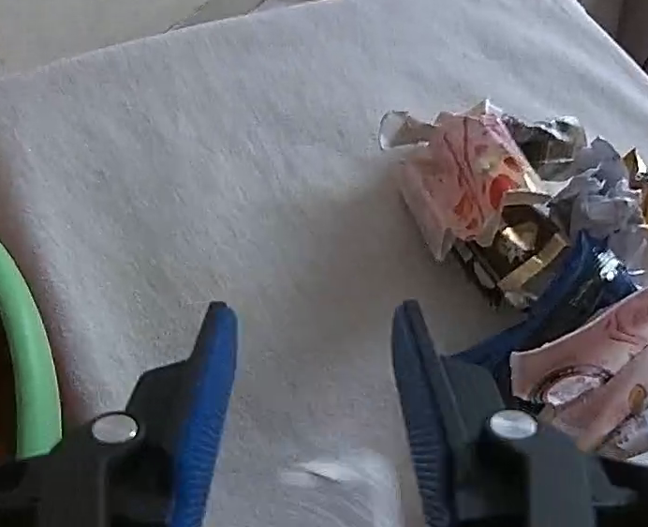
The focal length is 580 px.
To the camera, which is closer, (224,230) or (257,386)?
(257,386)

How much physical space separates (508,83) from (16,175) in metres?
0.352

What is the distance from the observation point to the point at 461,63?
413mm

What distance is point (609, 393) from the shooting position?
0.824ft

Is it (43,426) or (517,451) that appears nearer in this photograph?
(517,451)

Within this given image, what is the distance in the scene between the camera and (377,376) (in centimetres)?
28.1

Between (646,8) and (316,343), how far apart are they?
5.015 feet

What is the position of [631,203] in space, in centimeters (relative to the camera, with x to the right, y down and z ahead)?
(17.4, -2.8, 29.1)

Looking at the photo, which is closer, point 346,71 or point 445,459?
point 445,459

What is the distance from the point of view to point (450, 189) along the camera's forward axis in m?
0.304

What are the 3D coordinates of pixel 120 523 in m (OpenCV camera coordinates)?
(-0.026, 0.036, 0.068)

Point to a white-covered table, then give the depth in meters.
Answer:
[181, 167], 0.309 meters

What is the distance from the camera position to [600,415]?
0.248 m

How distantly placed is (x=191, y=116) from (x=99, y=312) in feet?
0.437

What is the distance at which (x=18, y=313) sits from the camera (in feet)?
0.708

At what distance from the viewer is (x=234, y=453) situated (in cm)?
24.7

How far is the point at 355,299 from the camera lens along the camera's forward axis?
298 millimetres

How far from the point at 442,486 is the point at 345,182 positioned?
26.8 cm
